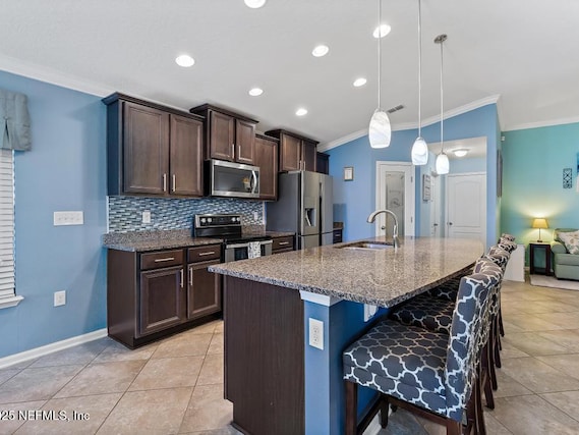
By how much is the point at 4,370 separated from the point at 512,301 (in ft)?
17.1

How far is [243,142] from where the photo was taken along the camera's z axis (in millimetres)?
3672

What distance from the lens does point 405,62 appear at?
3265mm

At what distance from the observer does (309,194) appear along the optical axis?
13.9 ft

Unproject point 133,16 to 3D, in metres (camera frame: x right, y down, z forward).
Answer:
(-1.07, -1.38, 2.12)

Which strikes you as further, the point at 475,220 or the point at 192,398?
the point at 475,220

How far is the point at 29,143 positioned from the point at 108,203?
0.72m

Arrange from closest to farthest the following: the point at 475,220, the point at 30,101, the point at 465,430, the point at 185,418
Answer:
the point at 465,430 < the point at 185,418 < the point at 30,101 < the point at 475,220

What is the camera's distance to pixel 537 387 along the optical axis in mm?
1953

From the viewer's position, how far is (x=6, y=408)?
1849 millimetres

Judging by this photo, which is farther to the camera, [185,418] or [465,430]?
[185,418]

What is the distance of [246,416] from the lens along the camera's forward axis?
5.12ft

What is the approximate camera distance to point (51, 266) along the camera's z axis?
2.56m

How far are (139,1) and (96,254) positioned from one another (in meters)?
2.07

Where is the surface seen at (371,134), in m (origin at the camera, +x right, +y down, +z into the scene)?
(0.55, -0.55, 1.98)

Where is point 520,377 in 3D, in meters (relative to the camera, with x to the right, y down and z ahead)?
(1.65, 1.14, 2.08)

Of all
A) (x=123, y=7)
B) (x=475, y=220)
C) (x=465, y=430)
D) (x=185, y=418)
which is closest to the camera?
(x=465, y=430)

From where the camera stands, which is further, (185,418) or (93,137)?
(93,137)

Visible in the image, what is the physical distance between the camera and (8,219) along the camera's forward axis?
2357 mm

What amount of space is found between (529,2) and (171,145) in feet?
11.1

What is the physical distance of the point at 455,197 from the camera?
22.8 feet

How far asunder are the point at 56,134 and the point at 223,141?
1.48m

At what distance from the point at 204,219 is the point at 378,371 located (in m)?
2.74
